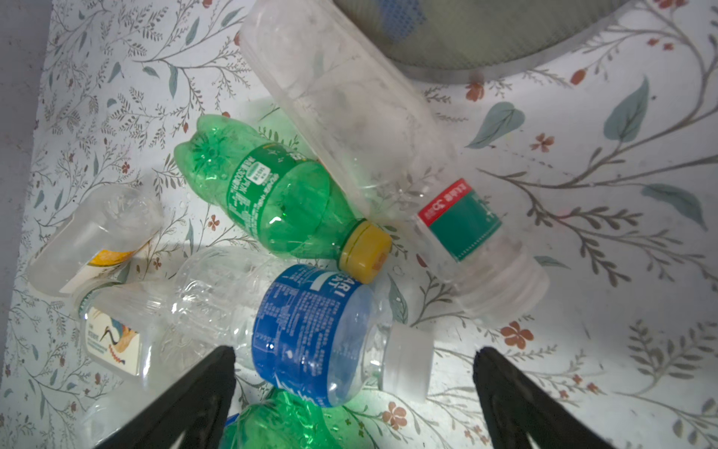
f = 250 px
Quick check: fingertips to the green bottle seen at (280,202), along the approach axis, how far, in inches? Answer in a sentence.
For the fingertips to be even with the green bottle seen at (280,202), the arm must advance 2.5 inches.
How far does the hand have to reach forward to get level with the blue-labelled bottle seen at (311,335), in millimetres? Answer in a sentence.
The blue-labelled bottle seen at (311,335) lies ahead of the gripper tips, along the gripper axis, by 20 millimetres.
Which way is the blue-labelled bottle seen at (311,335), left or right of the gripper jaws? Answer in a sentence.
In this image, the blue-labelled bottle seen at (311,335) sits on the gripper's left.
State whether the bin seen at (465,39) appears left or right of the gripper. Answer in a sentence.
Compared with the jaws, the bin seen at (465,39) is off to the right.
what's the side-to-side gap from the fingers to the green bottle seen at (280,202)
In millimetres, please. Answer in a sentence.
Measured left/right from the fingertips, the green bottle seen at (280,202) sits 39 millimetres left.
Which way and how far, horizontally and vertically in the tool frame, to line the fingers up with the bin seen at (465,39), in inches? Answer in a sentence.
To center the bin seen at (465,39) on the tool axis, the gripper moves 2.3 inches right and 4.2 inches up.
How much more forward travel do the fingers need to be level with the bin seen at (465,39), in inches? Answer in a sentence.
The approach-axis offset between the TCP and the bin seen at (465,39) is 3.6 inches.
